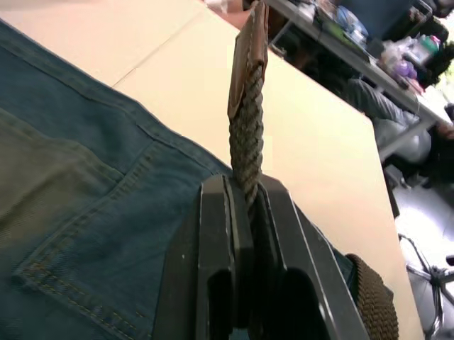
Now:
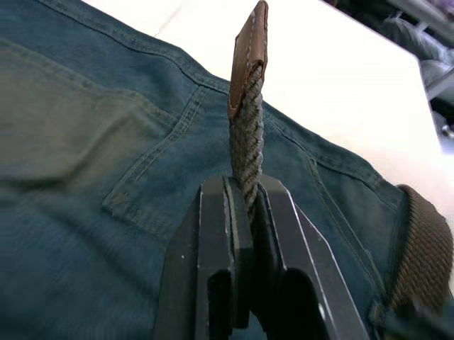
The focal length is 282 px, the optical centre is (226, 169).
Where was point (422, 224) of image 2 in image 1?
[367, 299]
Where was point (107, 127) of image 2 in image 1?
[41, 180]
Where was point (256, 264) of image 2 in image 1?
on the gripper
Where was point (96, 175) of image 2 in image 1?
[14, 237]
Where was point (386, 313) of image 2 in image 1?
out of view
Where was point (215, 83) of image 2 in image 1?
[170, 138]
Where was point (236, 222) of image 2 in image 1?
on the gripper
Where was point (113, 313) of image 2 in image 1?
out of view
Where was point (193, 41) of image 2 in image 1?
[154, 93]
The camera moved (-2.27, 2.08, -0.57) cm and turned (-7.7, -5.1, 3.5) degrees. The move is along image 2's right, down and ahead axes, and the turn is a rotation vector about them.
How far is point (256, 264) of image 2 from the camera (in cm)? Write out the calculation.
In image 1: it moves with the camera, so can't triangulate
Depth ~ 6.9 cm
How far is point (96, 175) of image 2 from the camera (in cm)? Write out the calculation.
In image 1: (14, 237)
Lens distortion: small
Corrected for the turn = (14, 237) rotated by (7.7, 5.1, -3.5) degrees = (58, 206)
Disparity in x = 58 - 96 = -38 px
Pixels from centre = 58 - 226 = -168 px
Depth = (focal length * move right - pixels from centre * move ahead) / disparity = (282 * (-2.27) - (-168) * (-0.57)) / (-38) = (-640.14 - 95.76) / (-38) = -735.9 / (-38) = 19.4 cm
